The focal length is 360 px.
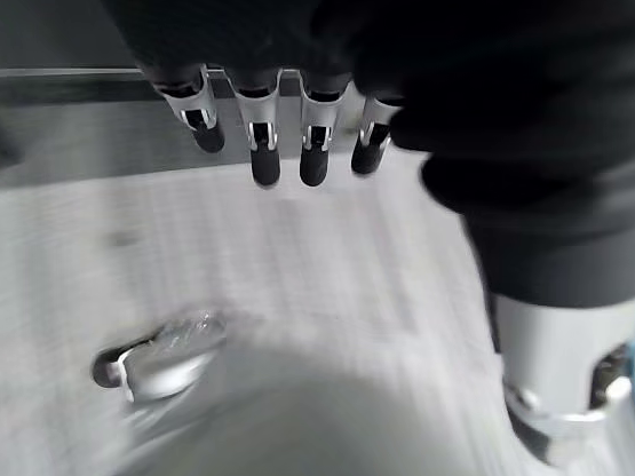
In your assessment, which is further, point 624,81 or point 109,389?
point 109,389

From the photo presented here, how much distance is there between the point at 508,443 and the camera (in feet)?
2.640

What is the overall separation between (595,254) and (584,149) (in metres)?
0.043

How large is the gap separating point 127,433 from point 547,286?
0.628 m

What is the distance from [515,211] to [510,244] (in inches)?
1.56

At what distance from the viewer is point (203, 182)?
73.9 cm

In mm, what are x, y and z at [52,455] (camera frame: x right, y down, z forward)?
(-381, 313, 497)

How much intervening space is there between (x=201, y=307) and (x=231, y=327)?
6.6cm

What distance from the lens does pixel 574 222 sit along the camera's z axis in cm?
8.5

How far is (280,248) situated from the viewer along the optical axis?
751 millimetres

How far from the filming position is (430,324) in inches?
33.02

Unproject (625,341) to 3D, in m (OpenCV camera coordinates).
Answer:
(0.113, 0.038, 0.134)

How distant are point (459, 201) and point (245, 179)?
73.9cm

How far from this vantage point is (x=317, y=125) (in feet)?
0.514

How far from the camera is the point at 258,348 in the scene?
0.656 meters

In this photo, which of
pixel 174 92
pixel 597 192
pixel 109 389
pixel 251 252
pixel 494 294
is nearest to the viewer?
pixel 597 192

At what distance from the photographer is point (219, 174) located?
2.498 feet

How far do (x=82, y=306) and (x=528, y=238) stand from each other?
0.655 metres

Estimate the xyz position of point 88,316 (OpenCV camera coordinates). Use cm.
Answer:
(-37.1, 12.7, 57.1)

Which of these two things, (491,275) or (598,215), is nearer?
(598,215)

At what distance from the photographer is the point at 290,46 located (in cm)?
7.0

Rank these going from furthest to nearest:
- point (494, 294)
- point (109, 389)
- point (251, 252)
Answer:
point (251, 252), point (109, 389), point (494, 294)

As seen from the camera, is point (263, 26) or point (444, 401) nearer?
point (263, 26)
